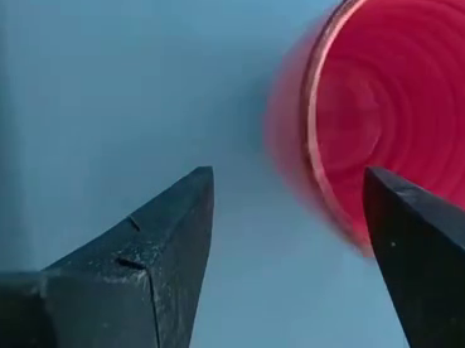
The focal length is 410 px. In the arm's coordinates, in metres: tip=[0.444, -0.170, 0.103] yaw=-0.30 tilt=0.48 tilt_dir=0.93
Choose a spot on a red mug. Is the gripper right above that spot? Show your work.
Red mug: pixel (429, 87)
Spot straight below the gripper: (250, 175)
Gap right in the picture ≈ 0.066 m
Gap up in the picture ≈ 0.036 m
Picture right, in the arm's axes = (cos(yaw), sin(yaw)) = (cos(-0.30), sin(-0.30)) = (0.955, -0.296)
Picture up, in the arm's axes = (-sin(yaw), cos(yaw)) = (0.296, 0.955)
Move = gap right · picture right + gap up · picture up = 0.066 · (0.955, -0.296) + 0.036 · (0.296, 0.955) = (0.074, 0.015) m
Goal = tip + move = (0.444, -0.170) + (0.074, 0.015) = (0.518, -0.155) m
Distance to move = √(0.074² + 0.015²) = 0.076 m
Lined up (within 0.02 m)? 0.076 ≥ 0.02, so no
